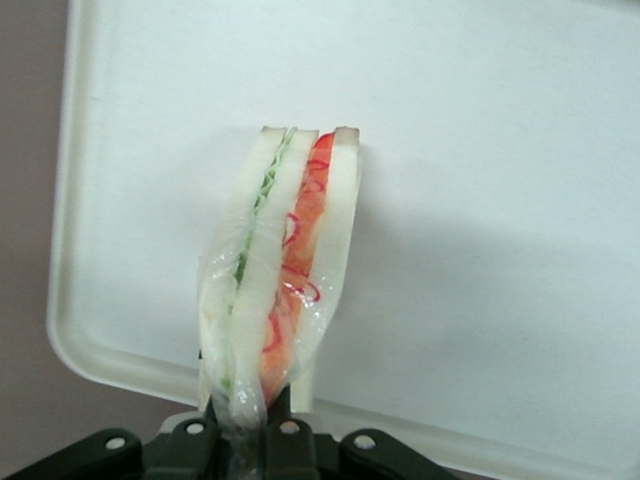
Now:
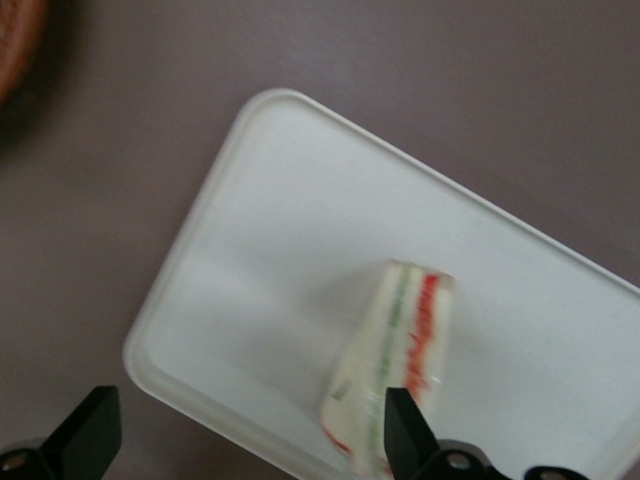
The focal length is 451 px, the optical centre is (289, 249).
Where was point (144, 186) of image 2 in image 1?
out of view
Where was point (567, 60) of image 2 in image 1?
out of view
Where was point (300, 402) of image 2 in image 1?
hidden
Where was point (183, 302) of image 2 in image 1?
[104, 246]
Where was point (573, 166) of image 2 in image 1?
out of view
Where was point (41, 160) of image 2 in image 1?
out of view
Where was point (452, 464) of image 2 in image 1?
on the gripper
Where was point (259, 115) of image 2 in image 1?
out of view
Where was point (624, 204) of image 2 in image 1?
out of view
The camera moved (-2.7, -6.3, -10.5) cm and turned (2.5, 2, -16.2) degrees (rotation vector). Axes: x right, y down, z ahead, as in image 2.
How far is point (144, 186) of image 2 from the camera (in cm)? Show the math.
Match in image 1: out of view, so can't triangulate
Estimated depth ≈ 34.5 cm
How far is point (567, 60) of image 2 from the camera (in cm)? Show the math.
Match in image 1: out of view, so can't triangulate
Estimated depth ≈ 29.2 cm
